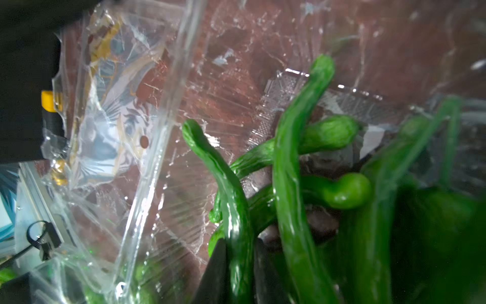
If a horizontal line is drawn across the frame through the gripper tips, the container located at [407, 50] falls above it.
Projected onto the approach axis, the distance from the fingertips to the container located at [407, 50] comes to 2.6cm.
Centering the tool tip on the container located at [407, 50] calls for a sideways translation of 7.6cm to the right.
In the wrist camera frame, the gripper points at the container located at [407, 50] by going up.
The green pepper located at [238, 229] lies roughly 2.7cm from the fingertips.
